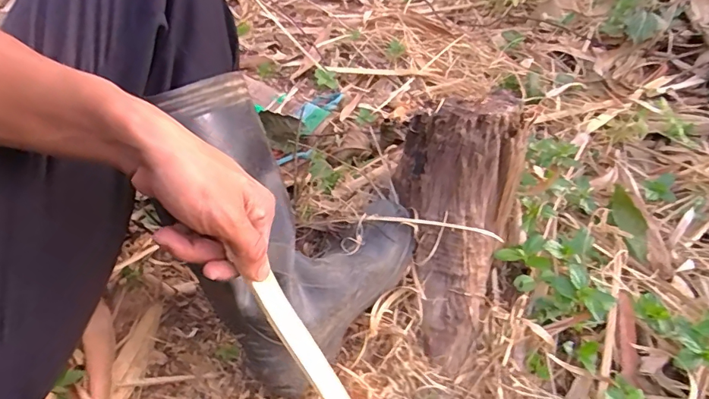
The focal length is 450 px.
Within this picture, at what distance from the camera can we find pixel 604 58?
3.509ft

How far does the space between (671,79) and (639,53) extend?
0.305ft

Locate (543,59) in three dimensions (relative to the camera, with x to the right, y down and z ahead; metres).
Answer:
(0.455, -0.336, 1.079)

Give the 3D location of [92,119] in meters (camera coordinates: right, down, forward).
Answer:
(-0.172, -0.053, 0.295)

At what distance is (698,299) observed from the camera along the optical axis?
0.656m

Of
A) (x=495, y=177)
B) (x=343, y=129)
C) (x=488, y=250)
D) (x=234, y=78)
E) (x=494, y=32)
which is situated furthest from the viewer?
(x=494, y=32)

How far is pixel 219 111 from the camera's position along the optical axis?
43.0 centimetres

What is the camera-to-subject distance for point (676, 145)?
2.952 feet

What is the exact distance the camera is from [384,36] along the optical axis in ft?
3.262

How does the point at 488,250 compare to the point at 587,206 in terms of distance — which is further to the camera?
the point at 587,206

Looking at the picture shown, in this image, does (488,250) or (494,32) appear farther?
(494,32)

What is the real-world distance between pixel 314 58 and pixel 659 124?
2.356ft

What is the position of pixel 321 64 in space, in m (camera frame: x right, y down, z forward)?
(-0.069, -0.283, 0.944)

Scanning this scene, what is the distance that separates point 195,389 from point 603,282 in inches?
21.61

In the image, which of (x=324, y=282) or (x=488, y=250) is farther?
(x=488, y=250)

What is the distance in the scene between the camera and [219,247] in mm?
328

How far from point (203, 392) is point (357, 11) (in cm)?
88.9

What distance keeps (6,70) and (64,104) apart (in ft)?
0.159

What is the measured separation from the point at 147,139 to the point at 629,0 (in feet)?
4.217

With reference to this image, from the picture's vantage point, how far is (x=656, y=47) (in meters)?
1.117

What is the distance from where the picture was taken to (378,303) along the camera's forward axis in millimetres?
539

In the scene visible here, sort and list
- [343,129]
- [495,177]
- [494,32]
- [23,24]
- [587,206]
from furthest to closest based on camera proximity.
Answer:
[494,32] > [343,129] > [587,206] > [495,177] > [23,24]

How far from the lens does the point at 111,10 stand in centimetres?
37.8
